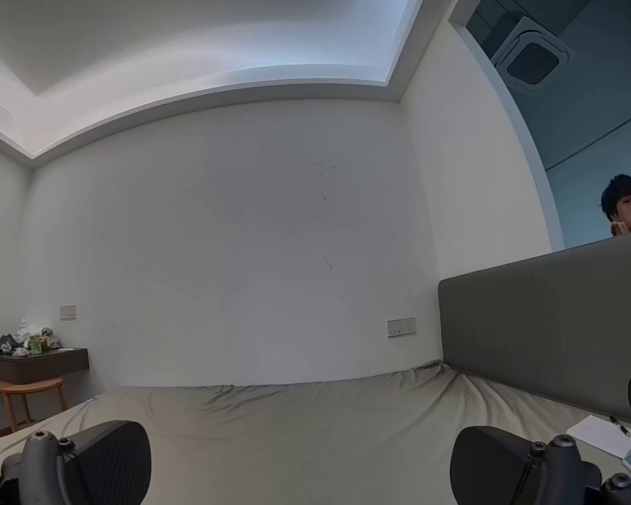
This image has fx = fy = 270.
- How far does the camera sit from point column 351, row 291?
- 57.9 in
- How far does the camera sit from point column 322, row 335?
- 55.2 in
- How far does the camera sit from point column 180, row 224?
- 58.2 in
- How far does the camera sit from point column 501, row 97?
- 34.2 in
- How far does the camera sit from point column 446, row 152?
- 53.6 in
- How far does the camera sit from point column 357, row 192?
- 63.4 in
